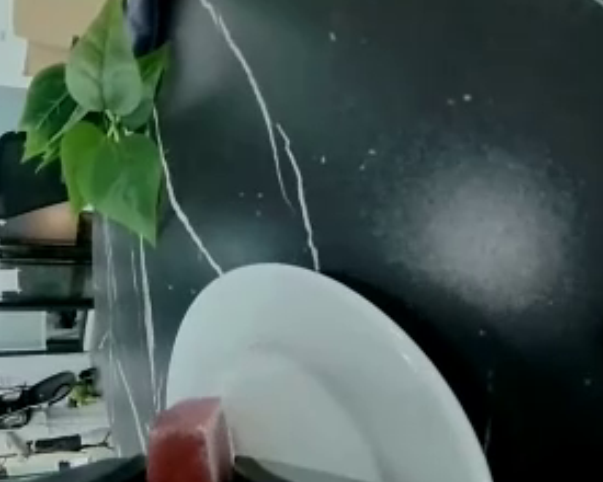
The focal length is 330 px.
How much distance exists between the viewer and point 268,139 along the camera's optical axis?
0.426 feet

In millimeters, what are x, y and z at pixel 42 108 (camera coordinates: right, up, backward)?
(-270, 162, -290)

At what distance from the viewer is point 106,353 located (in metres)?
0.322

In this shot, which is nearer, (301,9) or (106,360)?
(301,9)

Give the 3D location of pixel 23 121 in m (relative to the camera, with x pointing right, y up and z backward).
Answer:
(-0.292, 0.149, -0.281)

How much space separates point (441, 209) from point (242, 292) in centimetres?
6.6

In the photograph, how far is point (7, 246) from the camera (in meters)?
2.658

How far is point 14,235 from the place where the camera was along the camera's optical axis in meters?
2.663

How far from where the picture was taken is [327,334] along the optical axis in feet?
0.294

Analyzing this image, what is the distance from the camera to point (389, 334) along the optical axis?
7.5cm

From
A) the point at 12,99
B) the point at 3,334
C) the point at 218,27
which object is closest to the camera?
the point at 218,27

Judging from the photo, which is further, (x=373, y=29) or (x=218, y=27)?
(x=218, y=27)

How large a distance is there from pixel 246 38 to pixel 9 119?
10.866 ft

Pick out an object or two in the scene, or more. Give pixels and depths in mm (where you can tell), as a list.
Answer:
- plate [367,377]: 80 mm
- leafy sprig [106,112]

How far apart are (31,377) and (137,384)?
5110 mm

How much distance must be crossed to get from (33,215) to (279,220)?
3757 mm

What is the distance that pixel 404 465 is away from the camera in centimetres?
7.9

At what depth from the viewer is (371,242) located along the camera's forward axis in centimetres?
9.4
